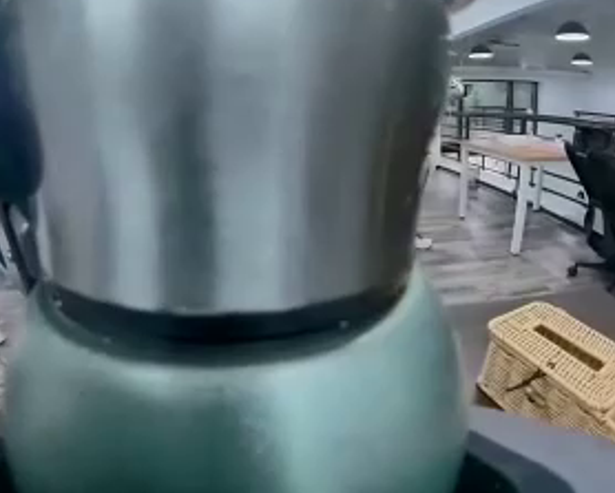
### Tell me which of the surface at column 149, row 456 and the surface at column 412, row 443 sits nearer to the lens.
The surface at column 149, row 456 is closest.

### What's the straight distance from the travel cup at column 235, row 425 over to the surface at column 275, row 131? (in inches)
Close to 2.5 inches.

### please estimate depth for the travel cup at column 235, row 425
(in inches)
Approximately 2.6 inches.

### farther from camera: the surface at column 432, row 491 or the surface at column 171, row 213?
That would be the surface at column 432, row 491.

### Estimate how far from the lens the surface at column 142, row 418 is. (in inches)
It's 2.5 inches away.

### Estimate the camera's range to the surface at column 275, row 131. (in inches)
2.7 inches or so.

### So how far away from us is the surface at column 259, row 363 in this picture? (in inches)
I'd estimate 2.8 inches.

